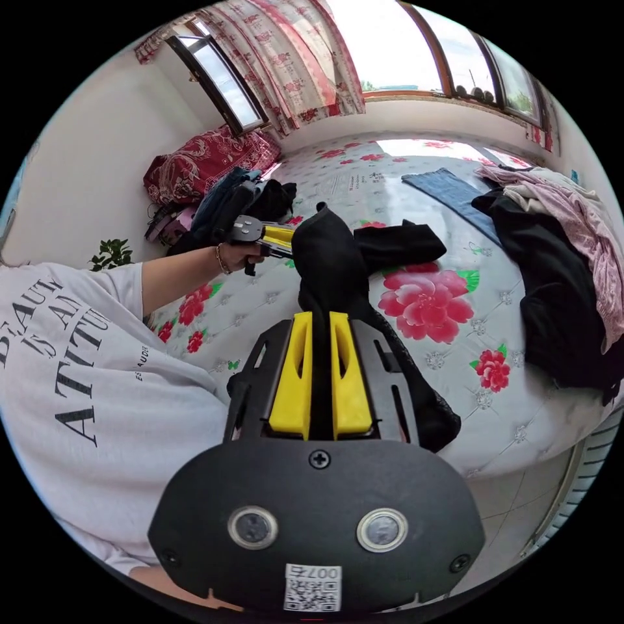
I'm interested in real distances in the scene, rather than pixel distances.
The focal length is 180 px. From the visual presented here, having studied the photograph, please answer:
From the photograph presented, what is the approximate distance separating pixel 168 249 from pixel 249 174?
1020 mm

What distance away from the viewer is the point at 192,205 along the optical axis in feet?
3.043

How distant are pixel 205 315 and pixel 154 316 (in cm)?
52.7

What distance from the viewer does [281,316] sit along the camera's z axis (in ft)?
1.493

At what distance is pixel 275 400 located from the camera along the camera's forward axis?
0.222 ft

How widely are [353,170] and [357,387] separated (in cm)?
110.3

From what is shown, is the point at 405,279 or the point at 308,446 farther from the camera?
the point at 405,279

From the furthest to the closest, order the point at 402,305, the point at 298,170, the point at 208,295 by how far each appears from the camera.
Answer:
the point at 298,170 > the point at 208,295 > the point at 402,305

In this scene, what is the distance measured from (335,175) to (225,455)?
1.116 metres

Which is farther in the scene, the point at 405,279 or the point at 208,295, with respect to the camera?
the point at 208,295

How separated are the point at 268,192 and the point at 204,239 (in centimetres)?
32.8

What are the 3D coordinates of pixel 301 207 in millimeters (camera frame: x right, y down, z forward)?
(-36, -484, 717)

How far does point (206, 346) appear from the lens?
50.9 centimetres

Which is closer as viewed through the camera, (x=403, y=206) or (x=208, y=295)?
(x=403, y=206)

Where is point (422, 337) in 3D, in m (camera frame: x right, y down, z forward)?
(0.215, 0.036, 0.311)

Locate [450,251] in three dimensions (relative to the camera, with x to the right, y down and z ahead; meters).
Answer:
(0.361, -0.170, 0.368)

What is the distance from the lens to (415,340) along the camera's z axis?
0.313 metres

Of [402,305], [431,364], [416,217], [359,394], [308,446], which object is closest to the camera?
[308,446]

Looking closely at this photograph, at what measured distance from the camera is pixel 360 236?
1.381ft

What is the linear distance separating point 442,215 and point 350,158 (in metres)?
0.868

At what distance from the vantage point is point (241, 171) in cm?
50.8

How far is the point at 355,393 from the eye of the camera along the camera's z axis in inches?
2.71

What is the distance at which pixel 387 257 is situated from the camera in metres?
0.394
